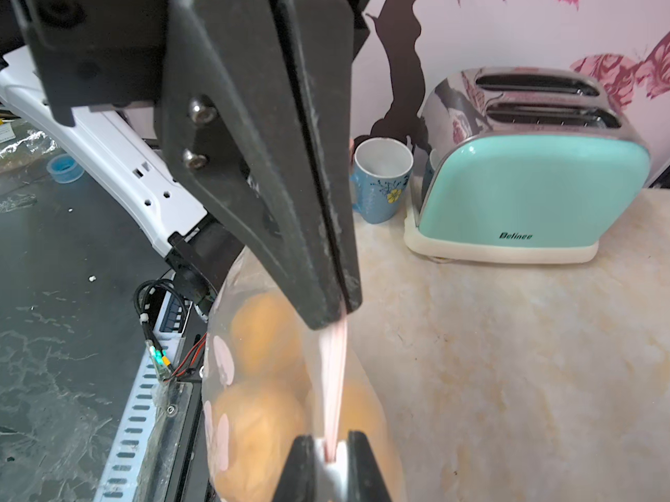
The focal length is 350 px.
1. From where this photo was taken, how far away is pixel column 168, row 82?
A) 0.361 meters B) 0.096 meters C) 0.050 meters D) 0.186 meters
B
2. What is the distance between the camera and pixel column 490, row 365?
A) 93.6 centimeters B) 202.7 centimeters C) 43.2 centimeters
C
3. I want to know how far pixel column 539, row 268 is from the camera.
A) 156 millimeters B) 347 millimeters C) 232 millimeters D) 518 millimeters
D
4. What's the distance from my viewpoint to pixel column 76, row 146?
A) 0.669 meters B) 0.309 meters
B
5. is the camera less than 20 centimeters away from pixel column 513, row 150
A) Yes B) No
B
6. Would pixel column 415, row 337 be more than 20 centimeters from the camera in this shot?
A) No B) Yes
B
